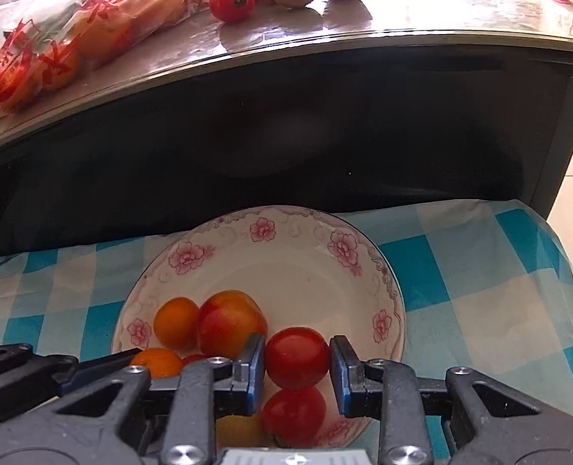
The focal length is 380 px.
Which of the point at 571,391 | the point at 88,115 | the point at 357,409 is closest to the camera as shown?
the point at 357,409

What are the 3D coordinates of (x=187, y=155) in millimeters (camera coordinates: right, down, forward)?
(-67, -53, 249)

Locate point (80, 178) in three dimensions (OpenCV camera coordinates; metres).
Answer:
(-0.162, -0.044, 0.266)

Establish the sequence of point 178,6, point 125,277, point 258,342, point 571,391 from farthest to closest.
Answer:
point 125,277 → point 178,6 → point 571,391 → point 258,342

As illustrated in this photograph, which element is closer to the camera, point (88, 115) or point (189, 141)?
point (88, 115)

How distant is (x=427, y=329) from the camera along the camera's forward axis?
213 mm

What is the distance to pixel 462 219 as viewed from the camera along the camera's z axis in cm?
25.5

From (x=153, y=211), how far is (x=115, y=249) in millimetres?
64

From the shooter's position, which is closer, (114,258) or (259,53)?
(259,53)

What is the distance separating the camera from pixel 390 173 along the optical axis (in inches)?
9.94

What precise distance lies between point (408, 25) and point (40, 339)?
1.195 ft

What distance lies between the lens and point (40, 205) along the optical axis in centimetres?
29.3

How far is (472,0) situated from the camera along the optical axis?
0.618 ft

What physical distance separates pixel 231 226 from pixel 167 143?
0.248 ft

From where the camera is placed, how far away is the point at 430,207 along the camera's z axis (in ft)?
0.881

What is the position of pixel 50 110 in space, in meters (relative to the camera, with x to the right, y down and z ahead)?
(-0.157, -0.084, 0.208)

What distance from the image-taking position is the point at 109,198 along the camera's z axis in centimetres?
28.4

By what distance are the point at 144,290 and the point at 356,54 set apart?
0.665ft

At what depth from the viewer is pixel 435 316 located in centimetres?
21.6

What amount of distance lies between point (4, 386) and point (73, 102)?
0.169 meters

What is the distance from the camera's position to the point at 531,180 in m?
0.240

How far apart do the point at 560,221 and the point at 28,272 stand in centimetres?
79.0

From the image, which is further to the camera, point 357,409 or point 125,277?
point 125,277
